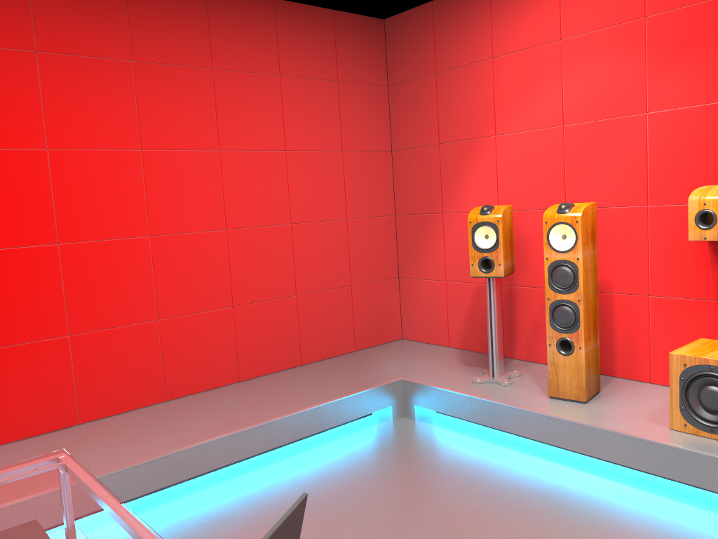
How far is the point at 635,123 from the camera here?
3.41 meters

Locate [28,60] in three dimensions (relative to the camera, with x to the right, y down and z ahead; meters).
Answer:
(-1.70, -1.08, 3.20)

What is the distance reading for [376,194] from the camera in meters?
4.79

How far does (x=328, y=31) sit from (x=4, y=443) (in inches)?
130

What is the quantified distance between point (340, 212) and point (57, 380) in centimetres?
217

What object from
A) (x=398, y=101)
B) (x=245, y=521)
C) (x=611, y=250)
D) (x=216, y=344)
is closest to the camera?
(x=245, y=521)

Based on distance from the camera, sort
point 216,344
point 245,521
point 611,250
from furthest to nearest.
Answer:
point 216,344 → point 611,250 → point 245,521

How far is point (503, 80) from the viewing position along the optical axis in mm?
4021

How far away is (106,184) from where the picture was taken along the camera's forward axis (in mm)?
3475

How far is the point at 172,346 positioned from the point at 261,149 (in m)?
1.39

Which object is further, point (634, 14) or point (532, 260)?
point (532, 260)

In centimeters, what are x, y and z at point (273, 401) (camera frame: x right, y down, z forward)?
(-50, 77, 362)

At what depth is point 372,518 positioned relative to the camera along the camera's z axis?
2706 mm

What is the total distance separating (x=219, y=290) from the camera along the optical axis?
3.95 metres

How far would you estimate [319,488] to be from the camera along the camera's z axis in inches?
119

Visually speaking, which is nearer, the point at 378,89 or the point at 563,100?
the point at 563,100

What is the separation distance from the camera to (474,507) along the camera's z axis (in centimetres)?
275

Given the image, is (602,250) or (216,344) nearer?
(602,250)

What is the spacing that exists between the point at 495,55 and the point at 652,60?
1.04 m

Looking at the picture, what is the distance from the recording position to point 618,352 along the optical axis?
143 inches

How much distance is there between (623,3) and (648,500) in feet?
8.36

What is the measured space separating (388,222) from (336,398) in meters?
1.73

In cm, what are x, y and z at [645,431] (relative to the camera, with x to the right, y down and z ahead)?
(131, 74, 284)
